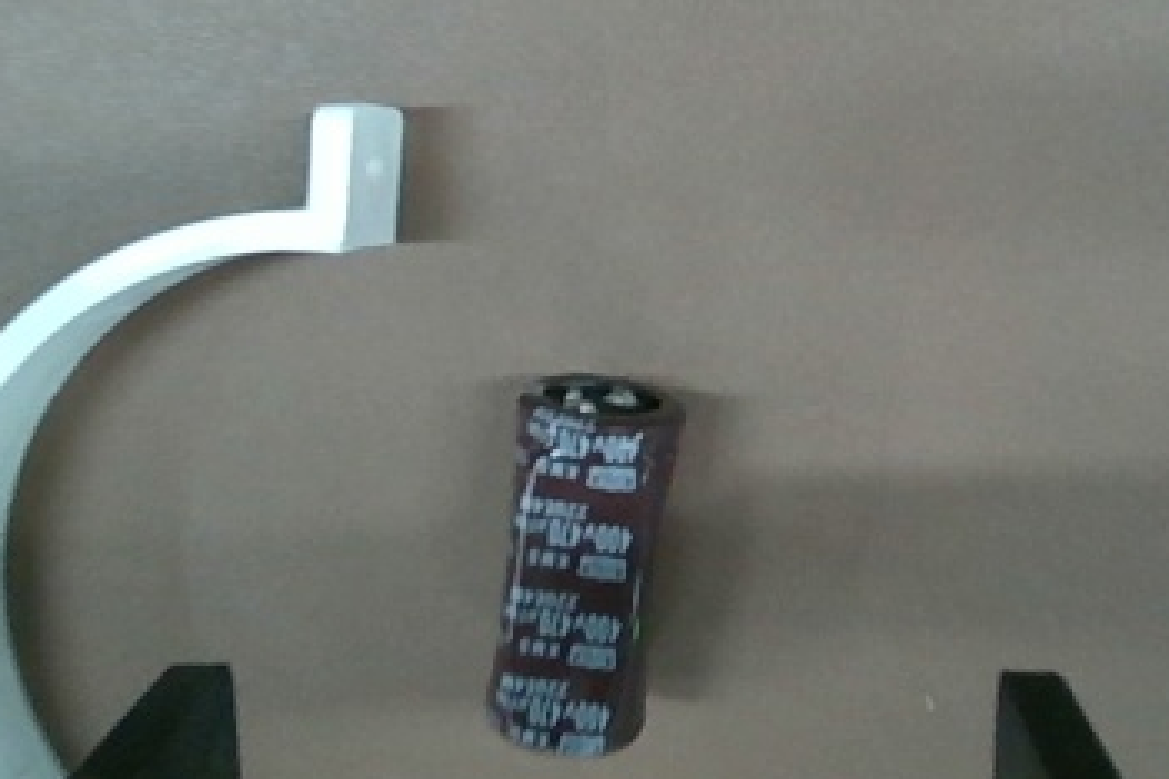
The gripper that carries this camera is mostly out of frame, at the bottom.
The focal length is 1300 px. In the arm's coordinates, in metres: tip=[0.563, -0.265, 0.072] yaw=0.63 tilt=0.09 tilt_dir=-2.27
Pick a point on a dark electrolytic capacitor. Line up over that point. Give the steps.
Dark electrolytic capacitor: pixel (587, 564)
Spot straight below the gripper: (678, 536)
Error right in the image ~ -0.013 m
Error up in the image ~ 0.004 m
Image right, in the arm's axes = (cos(yaw), sin(yaw)) = (cos(0.63), sin(0.63)) = (0.808, 0.589)
Image up, in the arm's axes = (-sin(yaw), cos(yaw)) = (-0.589, 0.808)
Move = error right * image right + error up * image up = -0.013 * (0.808, 0.589) + 0.004 * (-0.589, 0.808) = (-0.013, -0.004) m
New position = tip + move = (0.563, -0.265) + (-0.013, -0.004) = (0.550, -0.269) m
Length of the move = sqrt((-0.013)**2 + (-0.004)**2) = 0.014 m
Lined up to begin with (within 0.02 m)? 0.014 < 0.02, so yes
